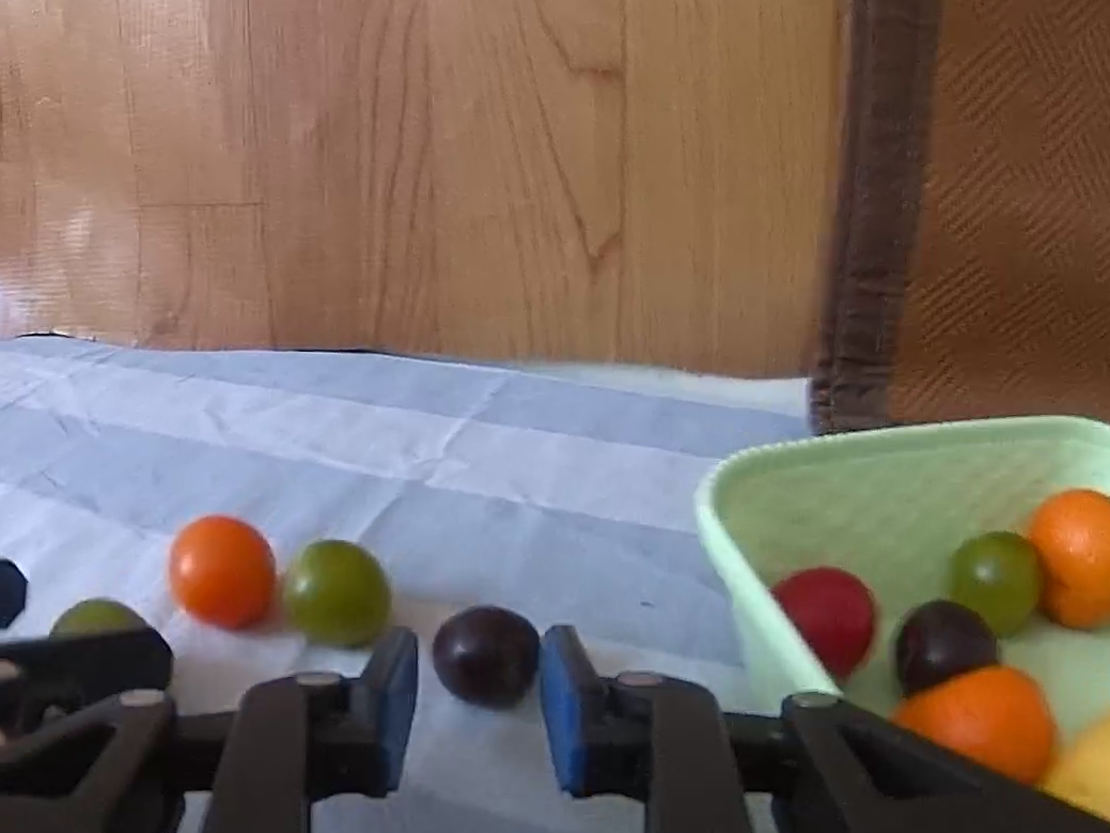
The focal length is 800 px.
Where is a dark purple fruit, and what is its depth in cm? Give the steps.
Pixel: (485, 654)
Opposite edges: (473, 705), (497, 606)
Apparent size = sqrt((497 - 473)^2 + (705 - 606)^2) = 102 px
Actual size ≈ 2.4 cm
Distance = focal length * actual size / apparent size = 800 * 2.4 / 102 = 18.8 cm
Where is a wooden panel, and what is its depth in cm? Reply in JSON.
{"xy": [302, 56], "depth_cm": 34.4}
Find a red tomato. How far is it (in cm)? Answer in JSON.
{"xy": [821, 620], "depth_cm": 16.6}
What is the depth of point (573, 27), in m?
0.31
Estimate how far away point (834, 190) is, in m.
0.30
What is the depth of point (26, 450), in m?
0.30
